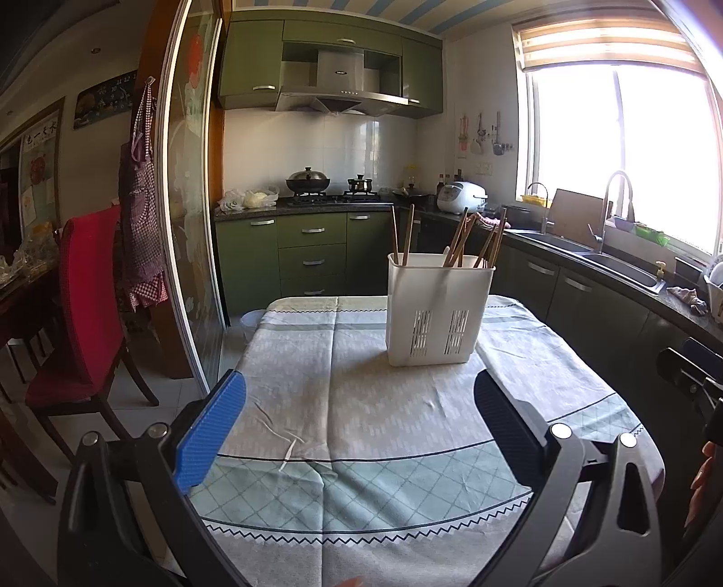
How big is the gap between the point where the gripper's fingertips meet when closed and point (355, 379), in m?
0.26

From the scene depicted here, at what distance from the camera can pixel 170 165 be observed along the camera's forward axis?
0.72 m

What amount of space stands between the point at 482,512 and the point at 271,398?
0.28 m

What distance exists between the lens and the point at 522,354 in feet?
1.39

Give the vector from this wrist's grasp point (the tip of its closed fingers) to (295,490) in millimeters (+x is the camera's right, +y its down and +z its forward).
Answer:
(-61, 152, 84)

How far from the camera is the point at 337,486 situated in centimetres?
22.3

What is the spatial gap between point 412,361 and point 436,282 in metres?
0.13

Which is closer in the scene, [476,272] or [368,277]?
[476,272]

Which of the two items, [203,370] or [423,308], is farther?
[203,370]

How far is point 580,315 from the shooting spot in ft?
2.50

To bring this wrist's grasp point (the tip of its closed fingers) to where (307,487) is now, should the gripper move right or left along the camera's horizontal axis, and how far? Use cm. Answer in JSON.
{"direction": "left", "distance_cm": 4.9}

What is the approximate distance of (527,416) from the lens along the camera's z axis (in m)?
0.07

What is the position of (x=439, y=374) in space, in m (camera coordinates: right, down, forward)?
(0.118, 0.116, 0.389)

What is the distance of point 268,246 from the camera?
5.656ft

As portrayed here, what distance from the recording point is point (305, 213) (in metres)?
1.72

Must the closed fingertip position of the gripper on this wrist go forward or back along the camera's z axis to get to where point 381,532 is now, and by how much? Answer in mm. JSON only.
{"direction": "forward", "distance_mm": 46}

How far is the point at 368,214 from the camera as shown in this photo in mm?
1873

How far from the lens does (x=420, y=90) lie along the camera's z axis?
5.767 feet

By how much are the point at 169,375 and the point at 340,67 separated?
2.39 meters

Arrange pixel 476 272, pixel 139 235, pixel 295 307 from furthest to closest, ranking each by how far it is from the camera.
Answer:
pixel 139 235 > pixel 295 307 > pixel 476 272

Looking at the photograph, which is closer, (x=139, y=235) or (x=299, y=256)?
(x=139, y=235)

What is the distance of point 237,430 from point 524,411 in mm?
308

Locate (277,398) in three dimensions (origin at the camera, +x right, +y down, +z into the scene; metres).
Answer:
(-0.106, 0.134, 0.335)

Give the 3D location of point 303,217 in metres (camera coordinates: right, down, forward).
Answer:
(-0.359, -0.506, 1.732)

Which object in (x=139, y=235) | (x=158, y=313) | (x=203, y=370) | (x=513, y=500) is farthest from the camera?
(x=158, y=313)

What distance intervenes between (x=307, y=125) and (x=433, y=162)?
1122mm

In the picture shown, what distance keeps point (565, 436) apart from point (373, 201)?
2.09 metres
